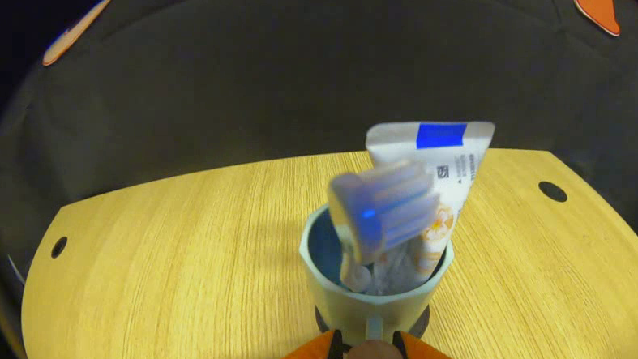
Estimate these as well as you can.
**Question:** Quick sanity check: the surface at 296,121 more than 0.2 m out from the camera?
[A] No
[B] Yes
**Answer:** B

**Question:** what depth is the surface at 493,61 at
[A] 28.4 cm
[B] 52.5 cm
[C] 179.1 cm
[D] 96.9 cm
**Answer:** A

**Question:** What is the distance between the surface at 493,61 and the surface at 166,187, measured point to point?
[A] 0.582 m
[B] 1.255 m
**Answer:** A

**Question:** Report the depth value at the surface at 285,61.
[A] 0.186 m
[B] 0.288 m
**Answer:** B

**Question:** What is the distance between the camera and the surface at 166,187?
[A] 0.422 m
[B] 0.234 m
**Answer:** A

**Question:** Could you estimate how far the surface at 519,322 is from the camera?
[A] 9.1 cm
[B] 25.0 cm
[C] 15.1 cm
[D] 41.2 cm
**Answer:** C

